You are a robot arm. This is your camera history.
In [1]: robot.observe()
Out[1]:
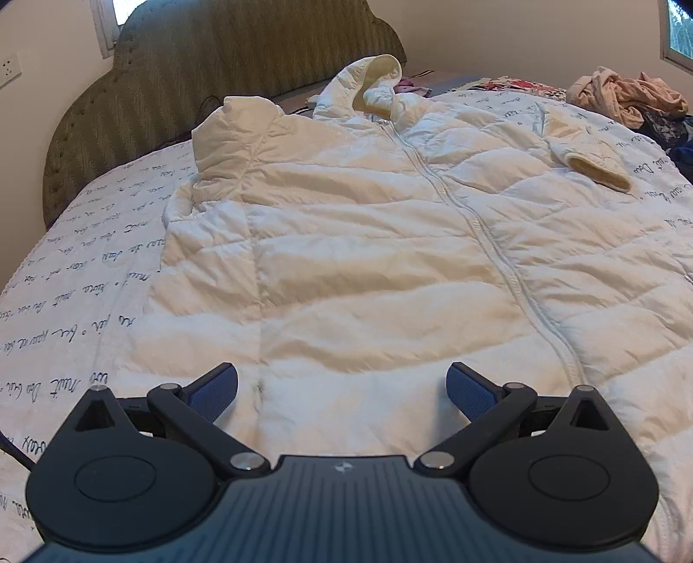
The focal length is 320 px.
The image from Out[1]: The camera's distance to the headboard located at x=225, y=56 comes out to 35.6 inches.
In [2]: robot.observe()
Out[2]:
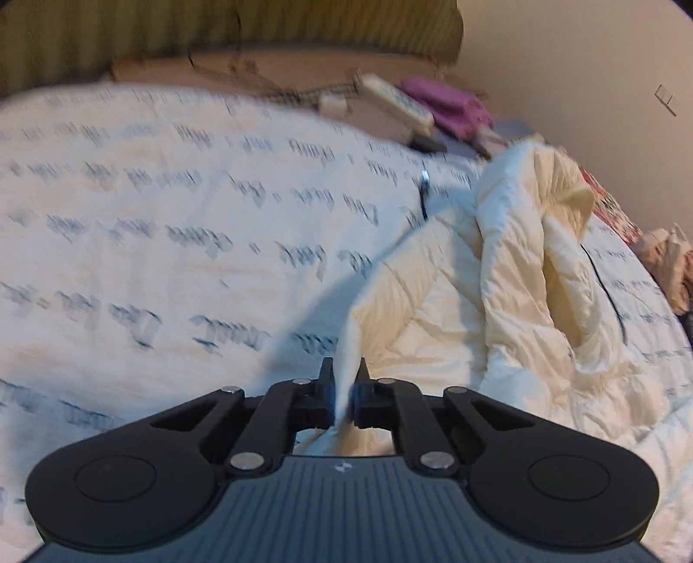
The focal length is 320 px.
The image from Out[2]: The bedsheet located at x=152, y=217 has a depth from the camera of 8.3 inches.
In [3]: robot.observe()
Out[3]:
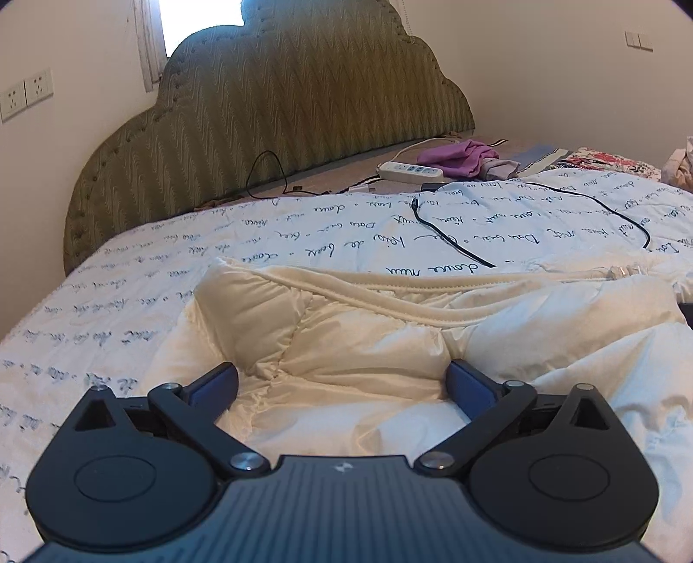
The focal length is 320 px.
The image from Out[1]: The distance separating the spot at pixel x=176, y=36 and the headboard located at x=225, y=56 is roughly 8.7 inches.
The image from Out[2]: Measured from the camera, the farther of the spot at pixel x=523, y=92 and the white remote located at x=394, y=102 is the spot at pixel x=523, y=92.
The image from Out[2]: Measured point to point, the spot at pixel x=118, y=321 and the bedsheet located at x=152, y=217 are 3.5 inches apart.
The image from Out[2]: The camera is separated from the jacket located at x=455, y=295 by 8.3 inches.
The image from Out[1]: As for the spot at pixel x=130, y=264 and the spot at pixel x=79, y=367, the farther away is the spot at pixel x=130, y=264.
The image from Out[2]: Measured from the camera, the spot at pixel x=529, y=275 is 7.9 inches away.
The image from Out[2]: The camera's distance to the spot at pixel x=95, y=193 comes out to 8.0 inches.
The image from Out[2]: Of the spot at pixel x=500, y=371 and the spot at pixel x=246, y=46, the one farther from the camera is the spot at pixel x=246, y=46.
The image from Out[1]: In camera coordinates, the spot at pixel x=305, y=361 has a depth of 6.9 inches.
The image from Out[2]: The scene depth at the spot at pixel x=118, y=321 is 6.3 inches.
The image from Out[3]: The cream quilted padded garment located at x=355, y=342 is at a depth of 5.6 inches.
